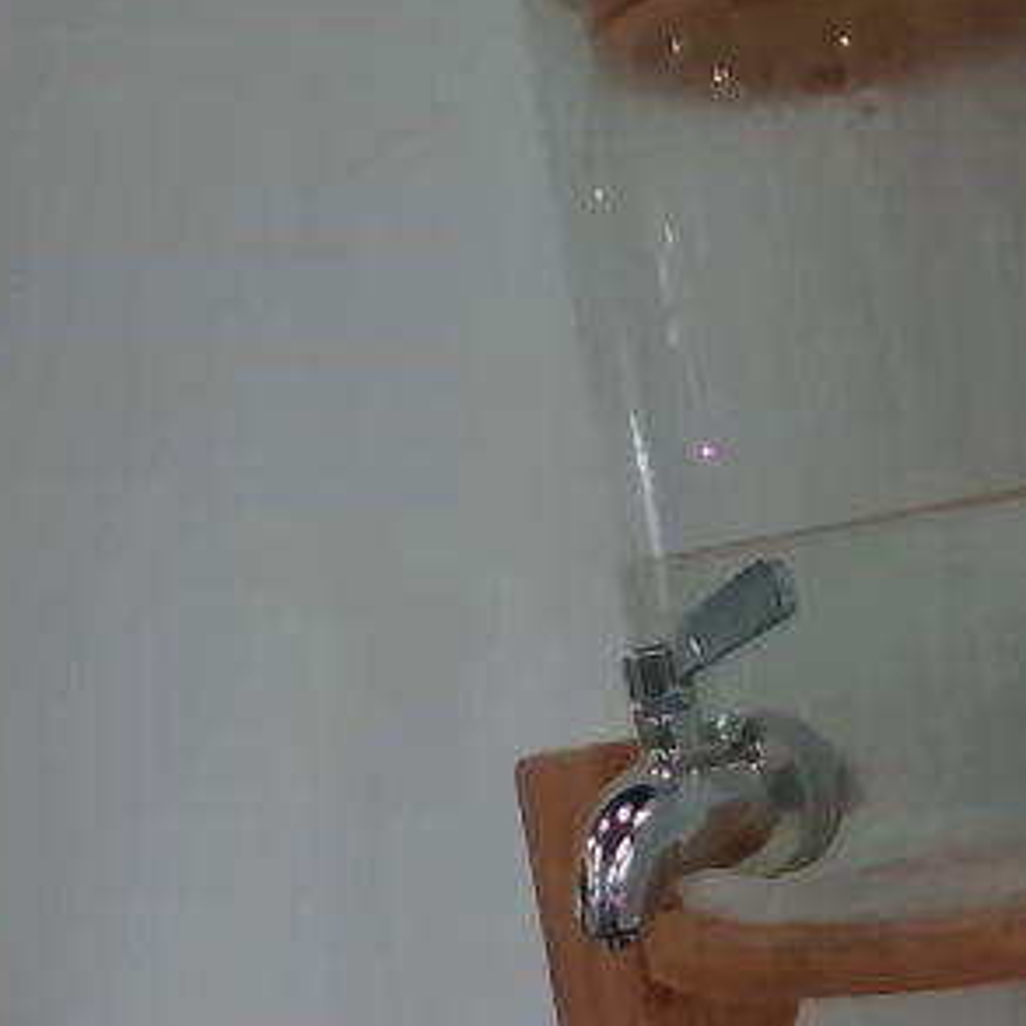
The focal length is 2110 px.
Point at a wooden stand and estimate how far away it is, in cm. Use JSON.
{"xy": [677, 1020], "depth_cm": 48.2}
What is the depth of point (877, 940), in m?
0.412
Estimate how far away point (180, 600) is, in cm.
81.3
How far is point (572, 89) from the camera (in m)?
0.449
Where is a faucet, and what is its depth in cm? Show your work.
Position in the image: (747, 786)
Edge pixels: (639, 649), (736, 863)
Apparent span = sqrt((736 - 639)^2 + (863 - 649)^2) = 235 px
Real span ≈ 4.6 cm
Depth = focal length * real span / apparent span = 2110 * 4.6 / 235 = 41.3 cm
